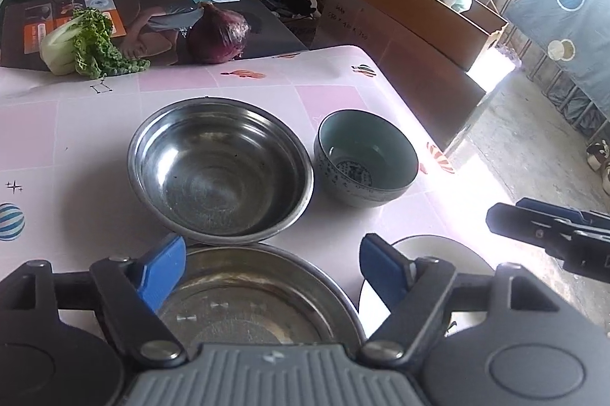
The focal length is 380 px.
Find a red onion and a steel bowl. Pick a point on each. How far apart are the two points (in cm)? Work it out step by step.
Red onion: pixel (216, 39), depth ~ 54.2 cm
Steel bowl: pixel (219, 169), depth ~ 38.2 cm
Difference in the image plane ~ 18.9 cm
Depth difference = 54.2 - 38.2 = 16.0 cm
Distance = sqrt(difference in the image plane**2 + depth difference**2) = sqrt(18.9**2 + 16.0**2) = 24.8 cm
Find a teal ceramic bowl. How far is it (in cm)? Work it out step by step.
Location: (365, 162)
Edges: (317, 137), (410, 184)
Size in the image = sqrt((410 - 317)**2 + (184 - 137)**2) = 104 px
True size ~ 11.1 cm
Depth = focal length * true size / size in the image = 380 * 11.1 / 104 = 40.6 cm
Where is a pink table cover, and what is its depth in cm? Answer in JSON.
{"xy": [36, 146], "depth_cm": 35.0}
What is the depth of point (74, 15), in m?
0.608
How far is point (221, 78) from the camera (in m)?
0.493
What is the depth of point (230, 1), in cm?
75.3
